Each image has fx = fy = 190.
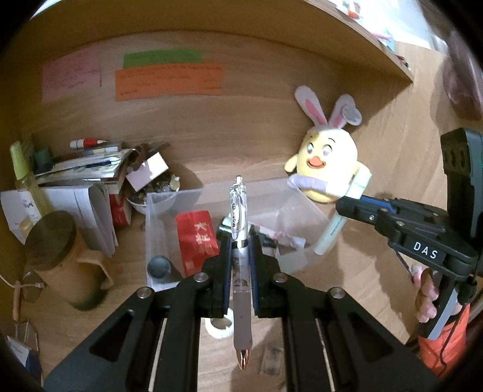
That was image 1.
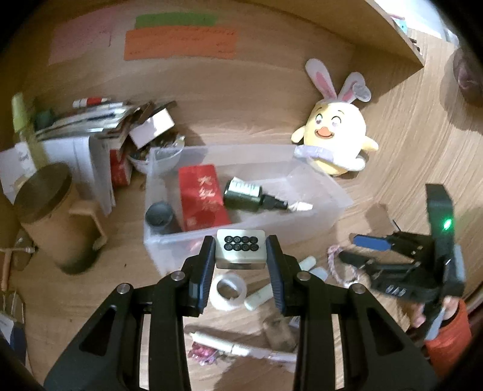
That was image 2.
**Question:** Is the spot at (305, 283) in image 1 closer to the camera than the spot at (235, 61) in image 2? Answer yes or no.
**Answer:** yes

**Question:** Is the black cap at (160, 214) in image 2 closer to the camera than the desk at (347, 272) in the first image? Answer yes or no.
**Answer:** yes

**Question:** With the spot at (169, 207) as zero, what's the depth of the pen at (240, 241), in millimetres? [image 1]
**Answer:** -168

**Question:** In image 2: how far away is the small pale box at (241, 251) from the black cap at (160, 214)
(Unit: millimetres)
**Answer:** 75

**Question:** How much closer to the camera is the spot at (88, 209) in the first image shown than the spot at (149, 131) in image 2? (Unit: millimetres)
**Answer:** 82

